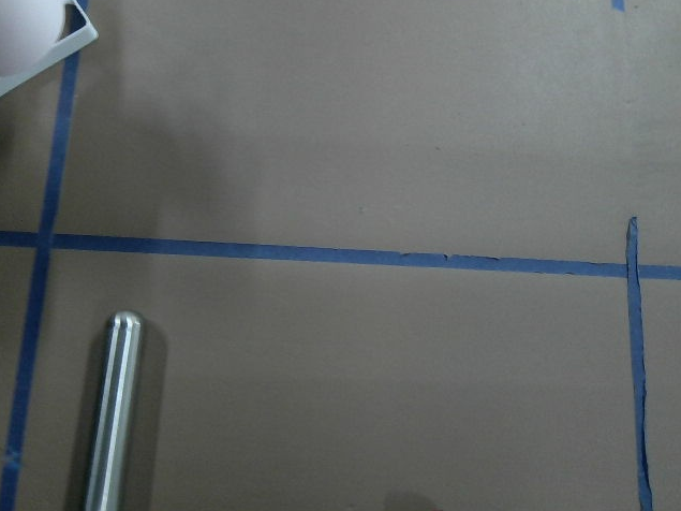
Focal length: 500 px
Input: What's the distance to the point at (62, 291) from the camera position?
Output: 316 millimetres
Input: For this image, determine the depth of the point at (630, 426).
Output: 333 millimetres
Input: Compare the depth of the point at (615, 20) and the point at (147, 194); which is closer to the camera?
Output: The point at (147, 194)
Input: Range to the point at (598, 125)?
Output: 369 millimetres
